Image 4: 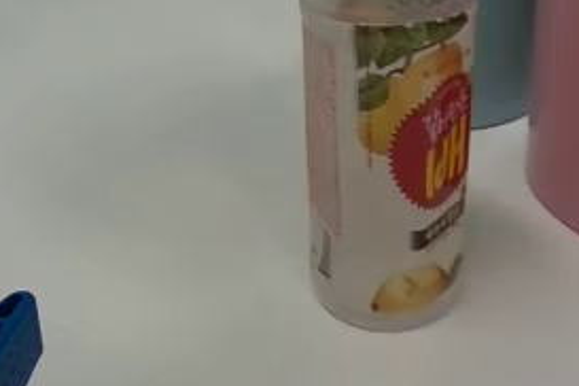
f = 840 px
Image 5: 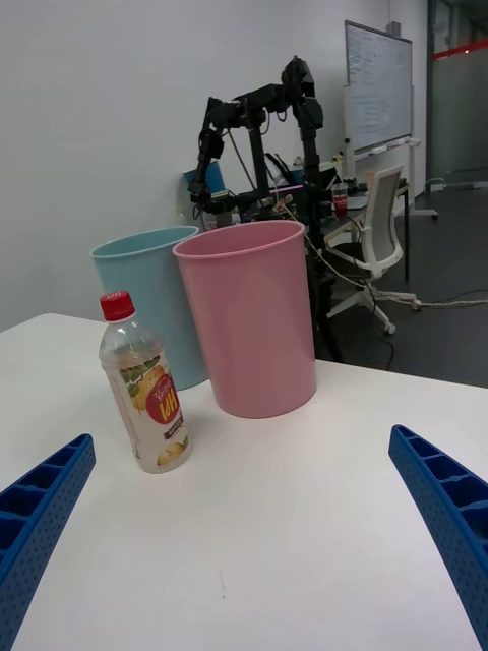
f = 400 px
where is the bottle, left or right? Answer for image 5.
left
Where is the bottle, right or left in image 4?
right
